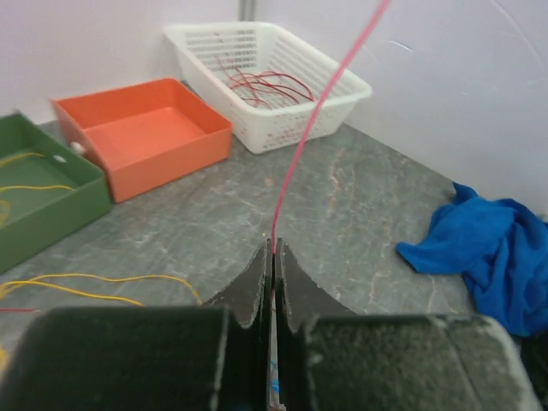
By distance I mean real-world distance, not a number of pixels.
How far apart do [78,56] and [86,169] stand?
265 millimetres

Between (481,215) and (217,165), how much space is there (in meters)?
0.41

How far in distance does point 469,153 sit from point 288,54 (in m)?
0.42

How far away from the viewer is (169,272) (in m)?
0.39

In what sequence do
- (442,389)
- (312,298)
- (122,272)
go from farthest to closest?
(122,272)
(312,298)
(442,389)

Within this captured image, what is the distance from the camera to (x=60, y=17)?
49.7cm

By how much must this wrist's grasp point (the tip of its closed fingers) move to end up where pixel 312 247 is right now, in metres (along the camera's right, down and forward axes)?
(0.046, 0.035, 0.299)

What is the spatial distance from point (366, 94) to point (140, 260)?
0.44 meters

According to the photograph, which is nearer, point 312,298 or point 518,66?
point 312,298

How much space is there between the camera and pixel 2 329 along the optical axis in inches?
12.29

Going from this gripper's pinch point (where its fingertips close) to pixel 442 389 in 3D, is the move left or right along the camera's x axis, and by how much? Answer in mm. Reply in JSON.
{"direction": "right", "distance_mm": 16}

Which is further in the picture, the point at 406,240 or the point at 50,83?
the point at 50,83

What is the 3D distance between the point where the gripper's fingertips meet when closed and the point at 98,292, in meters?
0.29

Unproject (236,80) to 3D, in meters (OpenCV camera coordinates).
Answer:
(-0.093, -0.278, 0.739)

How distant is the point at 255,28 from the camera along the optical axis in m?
0.73

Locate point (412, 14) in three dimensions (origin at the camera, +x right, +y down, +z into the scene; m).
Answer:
(0.230, -0.330, 0.571)

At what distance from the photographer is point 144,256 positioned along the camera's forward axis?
39.4 cm

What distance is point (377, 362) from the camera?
0.100 feet

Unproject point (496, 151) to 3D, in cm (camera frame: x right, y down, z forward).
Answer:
(38.4, -9.8, 58.7)

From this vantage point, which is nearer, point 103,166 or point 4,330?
point 4,330

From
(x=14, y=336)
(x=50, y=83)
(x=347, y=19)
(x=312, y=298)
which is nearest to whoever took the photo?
(x=312, y=298)

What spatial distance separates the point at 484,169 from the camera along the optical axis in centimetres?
61.2

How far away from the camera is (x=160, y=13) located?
61.5cm

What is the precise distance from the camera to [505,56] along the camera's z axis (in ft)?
1.70

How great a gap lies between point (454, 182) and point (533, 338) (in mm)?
268

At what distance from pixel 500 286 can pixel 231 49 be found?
0.66 m

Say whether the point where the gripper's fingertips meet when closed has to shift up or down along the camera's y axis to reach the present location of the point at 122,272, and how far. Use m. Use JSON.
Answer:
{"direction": "down", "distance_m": 0.055}
